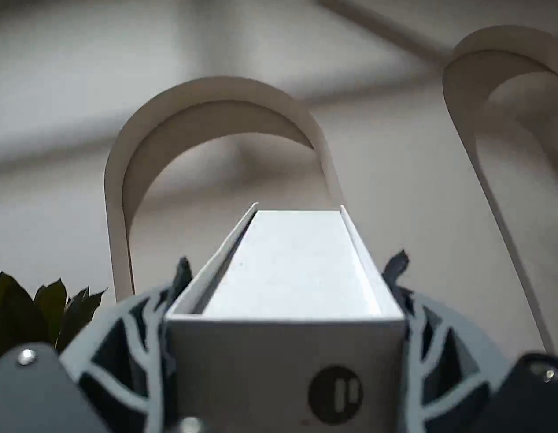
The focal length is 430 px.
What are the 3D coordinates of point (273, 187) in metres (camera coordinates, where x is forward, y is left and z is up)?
(1.674, 0.023, 0.104)

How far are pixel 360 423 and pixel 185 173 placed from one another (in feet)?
5.445

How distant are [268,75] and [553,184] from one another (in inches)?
50.03

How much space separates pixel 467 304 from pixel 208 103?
1243 mm

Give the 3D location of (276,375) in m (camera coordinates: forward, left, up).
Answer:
(0.083, 0.001, -0.030)

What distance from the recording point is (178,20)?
5.462 feet

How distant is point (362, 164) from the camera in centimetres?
149.9

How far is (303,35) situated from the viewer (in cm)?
165.8

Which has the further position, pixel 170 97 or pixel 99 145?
pixel 170 97

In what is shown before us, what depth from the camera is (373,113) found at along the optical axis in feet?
5.114

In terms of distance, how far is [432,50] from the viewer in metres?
1.650

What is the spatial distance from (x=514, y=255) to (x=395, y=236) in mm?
564

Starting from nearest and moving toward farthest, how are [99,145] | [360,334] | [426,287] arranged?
[360,334] → [426,287] → [99,145]

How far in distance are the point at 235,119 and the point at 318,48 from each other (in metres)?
0.446

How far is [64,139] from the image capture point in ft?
4.938

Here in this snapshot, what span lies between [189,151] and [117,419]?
1701 millimetres

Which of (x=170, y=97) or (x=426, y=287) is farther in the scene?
(x=170, y=97)

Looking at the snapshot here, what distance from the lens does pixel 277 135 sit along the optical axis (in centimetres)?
174.0

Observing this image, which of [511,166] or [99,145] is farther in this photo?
[511,166]

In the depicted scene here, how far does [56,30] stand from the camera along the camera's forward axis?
1.643 meters

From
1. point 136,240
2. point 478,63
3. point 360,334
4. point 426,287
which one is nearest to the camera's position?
point 360,334

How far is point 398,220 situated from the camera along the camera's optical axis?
4.734 ft

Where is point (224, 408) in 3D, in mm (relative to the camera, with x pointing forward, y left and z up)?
(84, 10, -37)
